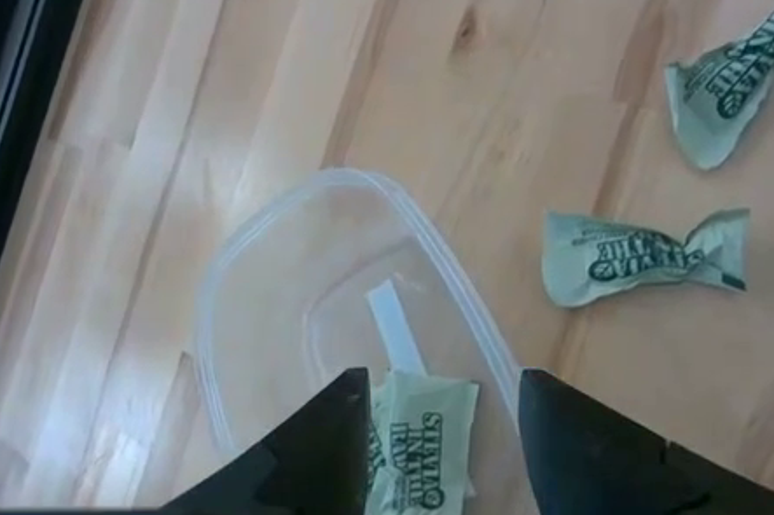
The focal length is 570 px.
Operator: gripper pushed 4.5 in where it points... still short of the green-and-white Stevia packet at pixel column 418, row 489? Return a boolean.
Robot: false
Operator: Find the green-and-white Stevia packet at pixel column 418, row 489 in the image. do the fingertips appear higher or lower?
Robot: higher
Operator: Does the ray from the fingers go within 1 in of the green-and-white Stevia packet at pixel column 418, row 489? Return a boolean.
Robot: false
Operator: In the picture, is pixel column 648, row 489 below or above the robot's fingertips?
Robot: below
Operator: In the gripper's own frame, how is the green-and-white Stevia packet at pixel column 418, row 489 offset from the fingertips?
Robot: left 0.1 in / down 2.7 in / forward 2.2 in
